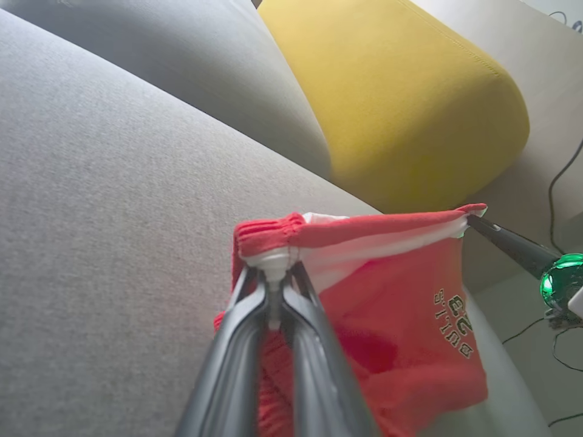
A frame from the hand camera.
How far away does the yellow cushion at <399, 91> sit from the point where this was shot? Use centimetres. 62.6
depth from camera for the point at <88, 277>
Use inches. 4.3
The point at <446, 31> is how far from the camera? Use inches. 25.7
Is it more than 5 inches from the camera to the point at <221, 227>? yes
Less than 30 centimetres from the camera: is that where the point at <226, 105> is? no
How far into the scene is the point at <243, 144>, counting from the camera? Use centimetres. 28.8
